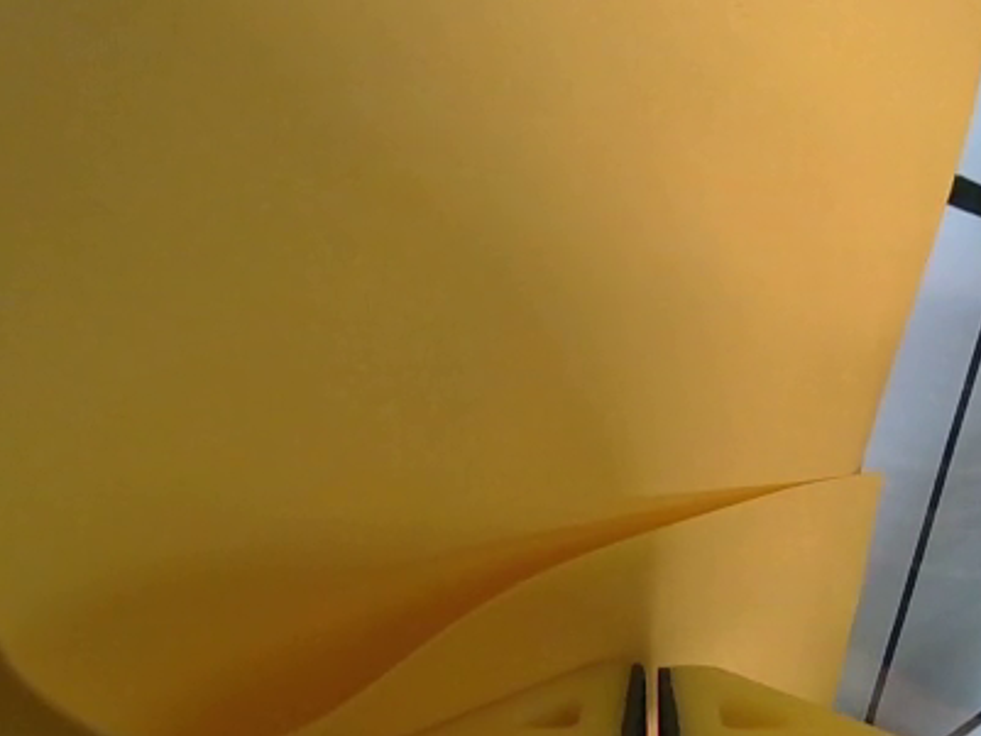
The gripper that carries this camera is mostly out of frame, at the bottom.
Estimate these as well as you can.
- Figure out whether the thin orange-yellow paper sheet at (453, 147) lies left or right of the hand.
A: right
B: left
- B
